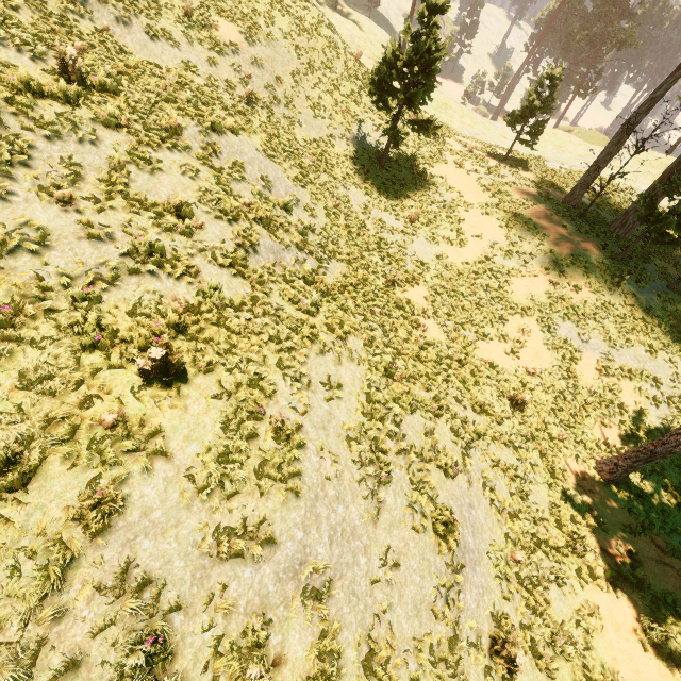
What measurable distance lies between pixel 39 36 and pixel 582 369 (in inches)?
883

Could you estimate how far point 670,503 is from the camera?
12.9 meters

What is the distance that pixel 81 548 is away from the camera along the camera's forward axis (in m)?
3.93

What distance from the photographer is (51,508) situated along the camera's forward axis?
13.0ft

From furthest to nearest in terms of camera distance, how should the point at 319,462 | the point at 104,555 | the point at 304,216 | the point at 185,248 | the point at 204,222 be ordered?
the point at 304,216
the point at 204,222
the point at 185,248
the point at 319,462
the point at 104,555

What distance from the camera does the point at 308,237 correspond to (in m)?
12.9

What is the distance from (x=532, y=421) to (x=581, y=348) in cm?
535

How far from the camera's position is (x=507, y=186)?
2266 centimetres

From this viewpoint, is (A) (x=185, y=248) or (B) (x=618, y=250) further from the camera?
(B) (x=618, y=250)

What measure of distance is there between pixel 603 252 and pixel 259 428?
22525 mm

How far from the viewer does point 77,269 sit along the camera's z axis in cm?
610

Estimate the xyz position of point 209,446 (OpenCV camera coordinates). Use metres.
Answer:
(-2.04, 1.64, 5.28)

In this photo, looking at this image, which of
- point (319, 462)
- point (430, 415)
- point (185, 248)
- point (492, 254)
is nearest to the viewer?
point (319, 462)

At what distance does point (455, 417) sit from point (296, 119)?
59.5 feet

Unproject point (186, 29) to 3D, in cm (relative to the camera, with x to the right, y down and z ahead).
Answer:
(-707, -1432, 1566)

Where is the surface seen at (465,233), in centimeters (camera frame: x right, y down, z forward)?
(715, -611, 1947)

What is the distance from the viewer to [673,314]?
1802 centimetres

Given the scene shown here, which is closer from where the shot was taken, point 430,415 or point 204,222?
point 204,222

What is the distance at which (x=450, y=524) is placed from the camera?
24.9 feet

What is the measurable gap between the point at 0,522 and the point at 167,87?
12256 mm

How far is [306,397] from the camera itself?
7.14m

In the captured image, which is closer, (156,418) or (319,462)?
(156,418)

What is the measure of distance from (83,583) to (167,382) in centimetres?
269
